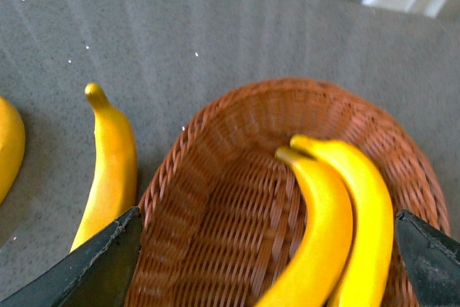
Prompt: To push the arm-covered banana located at column 354, row 303 aside, should the gripper travel along the right or left part of the frame?
Response: right

Prompt: If the arm-covered banana located at column 354, row 303 were moved to the opposite side of the gripper, would it then be to the left of the gripper from the camera's view?
Response: yes

